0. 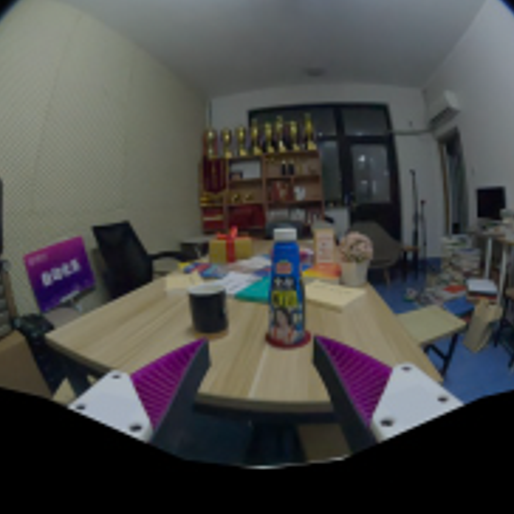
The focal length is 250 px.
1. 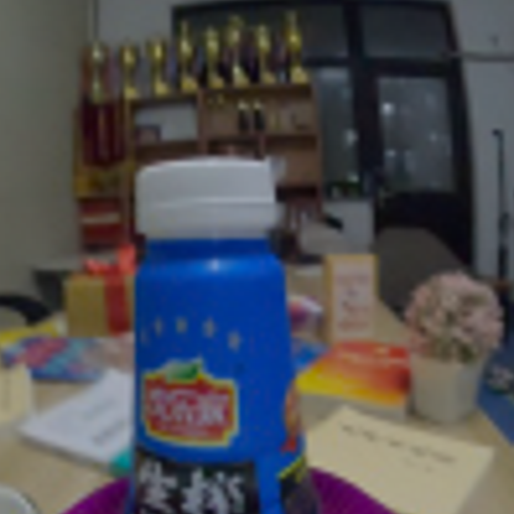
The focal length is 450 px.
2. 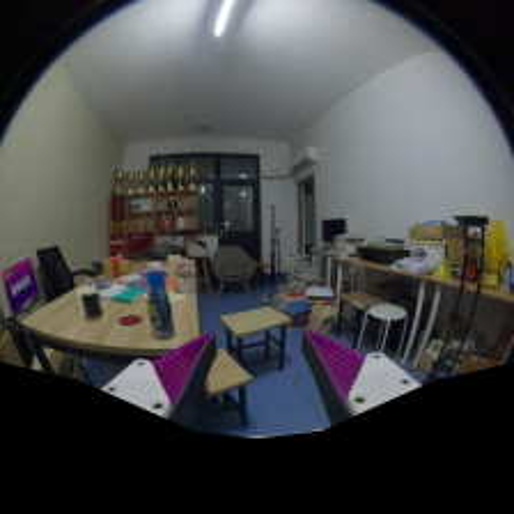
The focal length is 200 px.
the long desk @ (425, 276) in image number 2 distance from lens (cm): 101
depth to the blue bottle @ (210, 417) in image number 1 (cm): 9
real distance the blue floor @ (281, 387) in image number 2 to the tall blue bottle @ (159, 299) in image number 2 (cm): 114
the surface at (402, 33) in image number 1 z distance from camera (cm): 320
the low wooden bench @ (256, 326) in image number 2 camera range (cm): 122
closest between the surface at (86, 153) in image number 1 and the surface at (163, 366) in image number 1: surface at (163, 366) in image number 1
